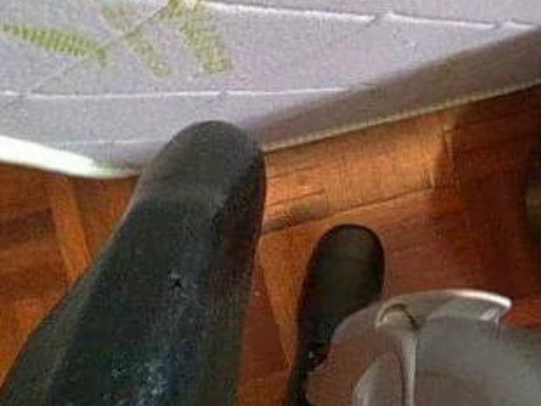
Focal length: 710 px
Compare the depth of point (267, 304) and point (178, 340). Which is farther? point (267, 304)
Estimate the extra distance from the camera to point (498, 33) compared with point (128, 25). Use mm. 171 mm
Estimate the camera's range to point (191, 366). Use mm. 65 mm
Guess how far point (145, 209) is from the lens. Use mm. 77 mm
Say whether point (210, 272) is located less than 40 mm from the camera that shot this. no
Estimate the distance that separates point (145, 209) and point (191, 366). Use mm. 19 mm
